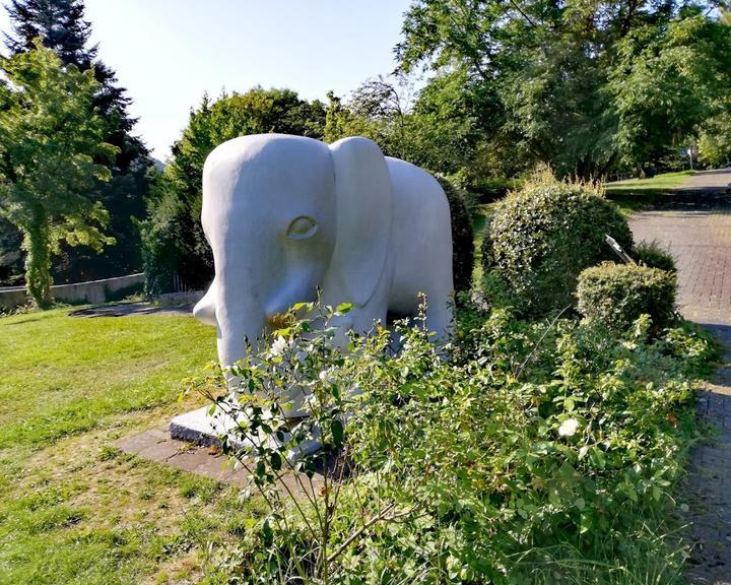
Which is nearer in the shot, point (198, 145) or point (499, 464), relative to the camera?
point (499, 464)

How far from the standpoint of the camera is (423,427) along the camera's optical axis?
97.3 inches

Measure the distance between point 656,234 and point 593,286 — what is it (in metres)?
14.8

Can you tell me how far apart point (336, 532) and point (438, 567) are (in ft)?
1.85

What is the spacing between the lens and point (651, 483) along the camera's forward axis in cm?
243

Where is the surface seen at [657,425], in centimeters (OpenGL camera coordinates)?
(160, -73, -323)

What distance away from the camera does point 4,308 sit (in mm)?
21047

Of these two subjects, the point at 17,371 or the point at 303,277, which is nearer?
the point at 303,277

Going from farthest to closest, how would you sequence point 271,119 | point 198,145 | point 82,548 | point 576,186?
point 271,119 → point 198,145 → point 576,186 → point 82,548

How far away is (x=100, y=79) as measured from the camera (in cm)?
2914

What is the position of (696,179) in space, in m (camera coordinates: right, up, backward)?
(25.49, 8.71, -45.31)

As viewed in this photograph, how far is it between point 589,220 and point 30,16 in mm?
30580

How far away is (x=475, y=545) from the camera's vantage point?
7.98 ft

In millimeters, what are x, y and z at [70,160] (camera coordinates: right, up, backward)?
(-9026, 4024, -18031)

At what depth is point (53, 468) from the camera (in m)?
4.74

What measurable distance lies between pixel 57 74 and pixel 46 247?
531cm

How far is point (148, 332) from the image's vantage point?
420 inches

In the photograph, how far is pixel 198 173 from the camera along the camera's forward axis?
1480cm

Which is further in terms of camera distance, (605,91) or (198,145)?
(605,91)

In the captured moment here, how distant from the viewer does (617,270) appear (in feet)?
20.7

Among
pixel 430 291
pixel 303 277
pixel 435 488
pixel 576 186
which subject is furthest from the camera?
pixel 576 186

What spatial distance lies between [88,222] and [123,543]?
2332 cm

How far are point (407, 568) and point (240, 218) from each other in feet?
8.32
